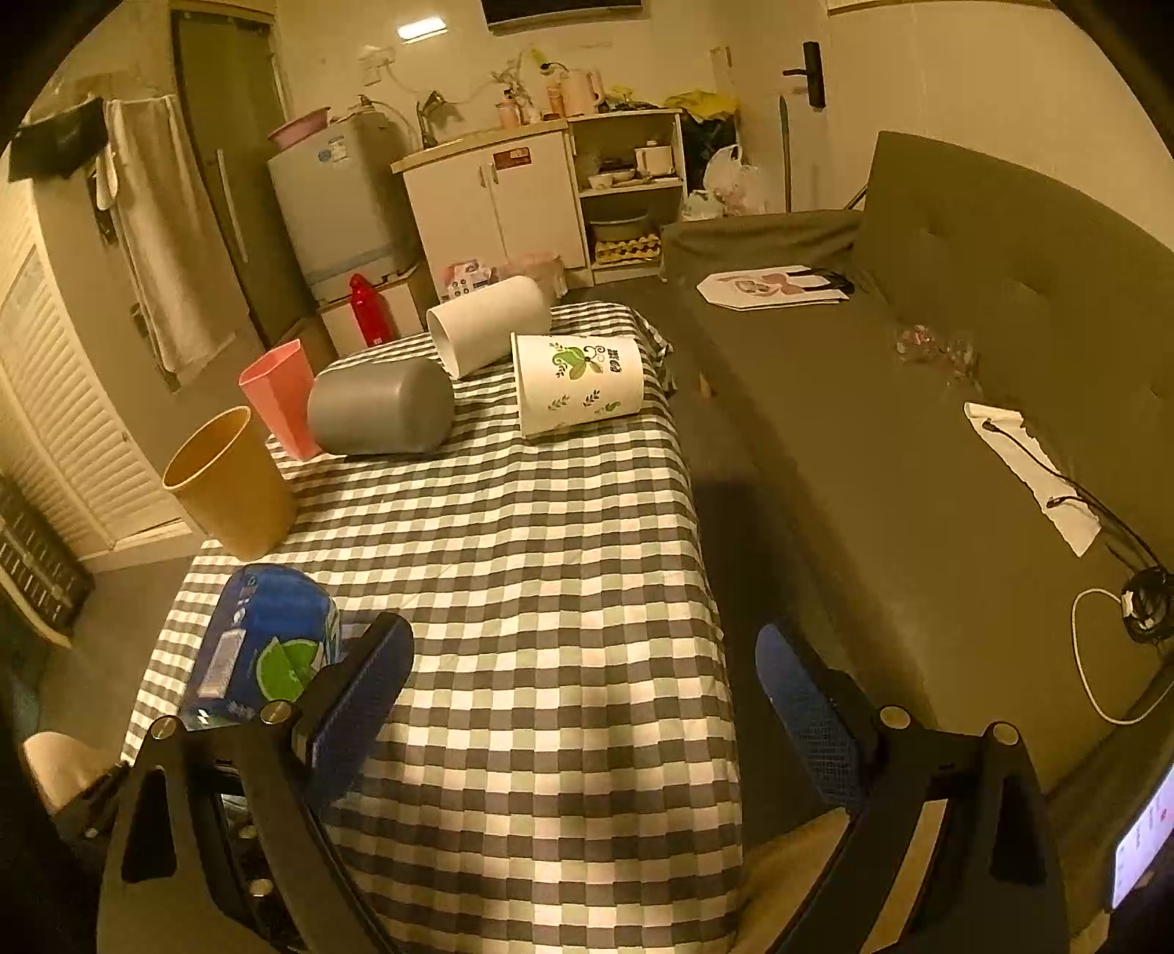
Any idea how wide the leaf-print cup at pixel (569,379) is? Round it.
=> Just about 6 centimeters.
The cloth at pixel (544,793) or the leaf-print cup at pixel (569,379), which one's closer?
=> The cloth is nearer.
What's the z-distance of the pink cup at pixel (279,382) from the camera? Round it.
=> I'd estimate 29 centimeters.
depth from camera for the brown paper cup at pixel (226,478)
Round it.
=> I'd say 23 centimeters.
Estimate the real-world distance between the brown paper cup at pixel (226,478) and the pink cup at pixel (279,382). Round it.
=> Best guess: 10 centimeters.
